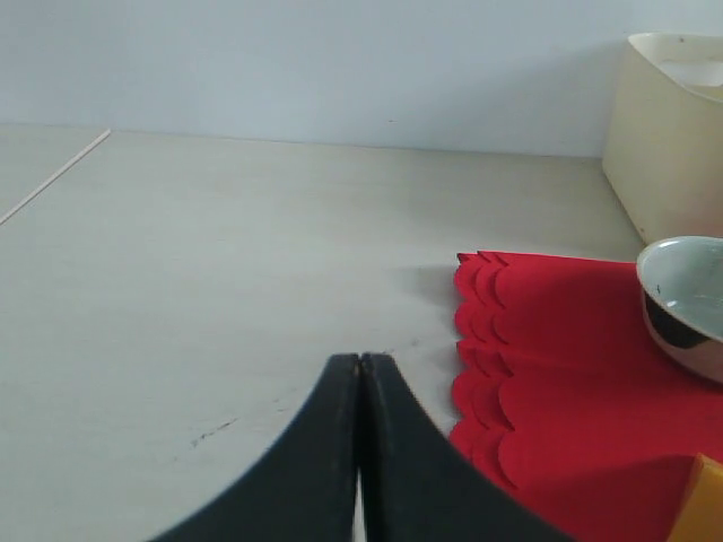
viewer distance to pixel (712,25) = 56.6 cm
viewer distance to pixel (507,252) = 48.8 cm
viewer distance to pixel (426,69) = 61.4 cm
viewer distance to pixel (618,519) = 27.3 cm
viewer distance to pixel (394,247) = 48.7 cm
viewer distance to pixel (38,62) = 64.8 cm
